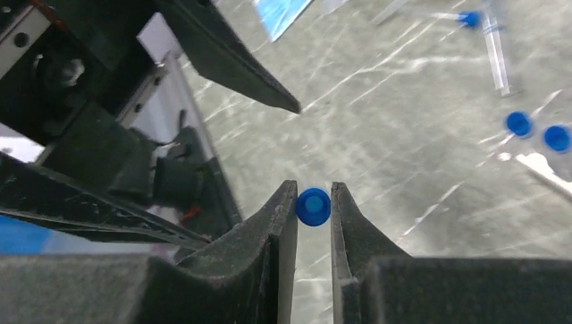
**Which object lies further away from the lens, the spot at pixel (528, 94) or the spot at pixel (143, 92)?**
spot at pixel (528, 94)

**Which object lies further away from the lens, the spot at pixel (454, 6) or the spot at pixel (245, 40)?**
spot at pixel (245, 40)

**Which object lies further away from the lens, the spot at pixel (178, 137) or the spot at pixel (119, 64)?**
spot at pixel (178, 137)

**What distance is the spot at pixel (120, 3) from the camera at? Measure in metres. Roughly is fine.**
0.18

